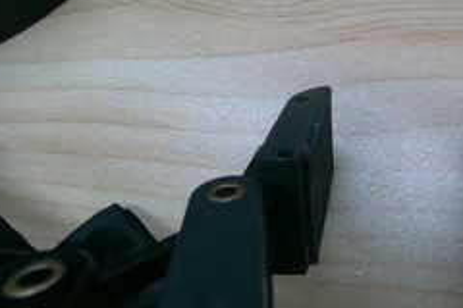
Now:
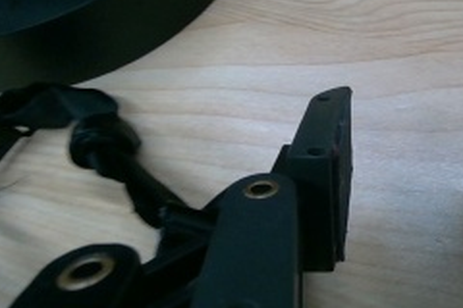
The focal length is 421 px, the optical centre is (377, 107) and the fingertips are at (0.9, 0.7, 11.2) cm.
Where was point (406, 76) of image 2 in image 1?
[323, 68]
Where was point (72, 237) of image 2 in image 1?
out of view
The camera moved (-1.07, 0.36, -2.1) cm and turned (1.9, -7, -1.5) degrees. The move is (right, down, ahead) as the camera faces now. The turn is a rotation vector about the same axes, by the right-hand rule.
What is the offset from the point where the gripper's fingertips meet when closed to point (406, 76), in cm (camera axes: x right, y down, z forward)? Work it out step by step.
Same point in image 1: (323, 68)
Lens distortion: small
Corrected for the turn = (323, 68) rotated by (-1.9, 7, 1.5) degrees = (376, 82)
Disparity in x = 376 - 406 = -30 px
Pixels from centre = 376 - 377 = -1 px
Depth = (focal length × move right - pixels from centre × move ahead) / disparity = (421 × (-1.07) - (-1) × (-2.1)) / (-30) = (-450.47 - 2.1) / (-30) = -452.57 / (-30) = 15.1 cm
Right of the camera = (x - centre x) × depth / focal length = (406 - 377) × 15.1 / 421 = 1.0 cm
Down from the camera = (y - centre y) × depth / focal length = (76 - 107) × 15.1 / 421 = -1.1 cm
From the fingertips = (right, down, depth) - fingertips = (1.0, -1.1, 15.1) - (0.9, 0.7, 11.2) = (0.1, -1.8, 3.9) cm
Between the fingers? no
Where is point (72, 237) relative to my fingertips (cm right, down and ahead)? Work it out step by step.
Same point in image 1: out of view, so can't triangulate
Depth ≈ 12.8 cm
Right of the camera = (x - centre x) × depth / focal length = (72 - 377) × 12.8 / 421 = -9.3 cm
Down from the camera = (y - centre y) × depth / focal length = (237 - 107) × 12.8 / 421 = 4.0 cm
From the fingertips = (right, down, depth) - fingertips = (-9.3, 4.0, 12.8) - (0.9, 0.7, 11.2) = (-10.2, 3.3, 1.6) cm
Between the fingers? no
